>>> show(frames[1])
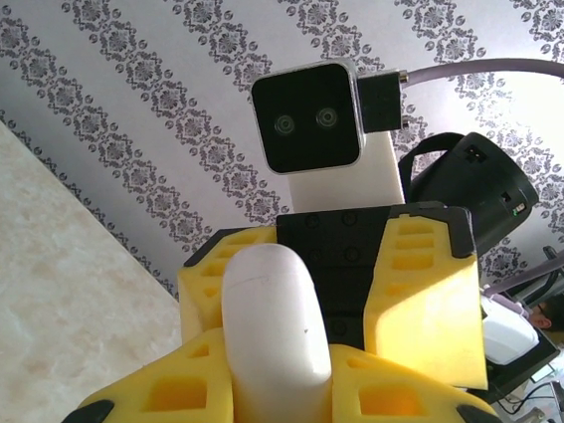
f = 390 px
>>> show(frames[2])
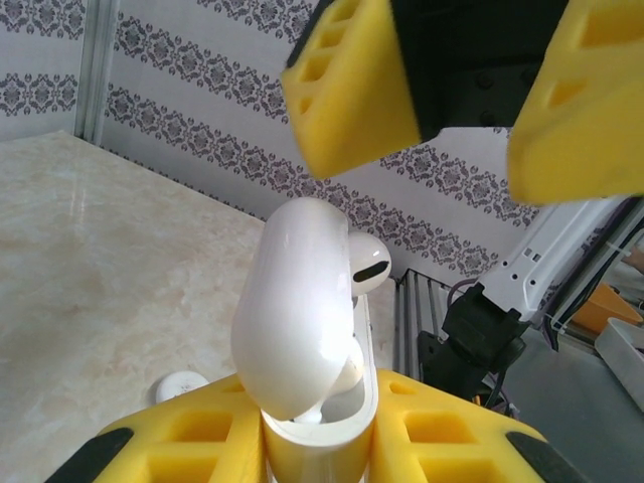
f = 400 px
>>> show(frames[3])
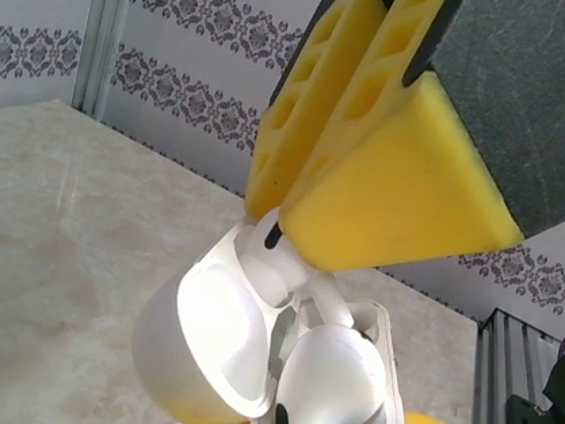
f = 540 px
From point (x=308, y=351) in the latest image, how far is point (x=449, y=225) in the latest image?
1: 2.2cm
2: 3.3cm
2
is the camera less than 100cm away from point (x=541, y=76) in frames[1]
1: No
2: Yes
2
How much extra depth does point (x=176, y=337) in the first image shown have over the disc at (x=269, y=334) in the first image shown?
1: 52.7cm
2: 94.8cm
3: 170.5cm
1
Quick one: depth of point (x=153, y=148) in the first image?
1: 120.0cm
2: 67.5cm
2
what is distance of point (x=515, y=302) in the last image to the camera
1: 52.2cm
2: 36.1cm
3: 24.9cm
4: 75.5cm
4
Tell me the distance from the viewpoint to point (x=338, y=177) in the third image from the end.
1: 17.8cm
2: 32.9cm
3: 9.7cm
1
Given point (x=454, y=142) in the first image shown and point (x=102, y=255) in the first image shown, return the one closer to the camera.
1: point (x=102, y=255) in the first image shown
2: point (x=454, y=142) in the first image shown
2
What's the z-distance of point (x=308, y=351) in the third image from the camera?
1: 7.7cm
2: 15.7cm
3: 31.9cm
1
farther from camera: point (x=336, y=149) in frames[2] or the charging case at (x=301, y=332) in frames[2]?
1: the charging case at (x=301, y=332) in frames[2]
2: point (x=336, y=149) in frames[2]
2
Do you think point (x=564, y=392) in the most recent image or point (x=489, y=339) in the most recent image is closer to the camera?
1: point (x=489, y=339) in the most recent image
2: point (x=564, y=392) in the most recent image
2
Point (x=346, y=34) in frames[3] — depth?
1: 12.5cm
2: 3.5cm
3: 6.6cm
1
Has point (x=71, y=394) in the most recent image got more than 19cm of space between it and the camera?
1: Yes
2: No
1
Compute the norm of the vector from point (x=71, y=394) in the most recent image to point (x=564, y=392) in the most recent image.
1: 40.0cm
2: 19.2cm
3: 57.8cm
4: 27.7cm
1
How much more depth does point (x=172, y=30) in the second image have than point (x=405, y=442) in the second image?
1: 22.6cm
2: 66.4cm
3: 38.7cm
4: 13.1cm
2
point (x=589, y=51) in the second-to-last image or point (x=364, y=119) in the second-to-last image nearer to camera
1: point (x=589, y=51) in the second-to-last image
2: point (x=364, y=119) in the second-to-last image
1
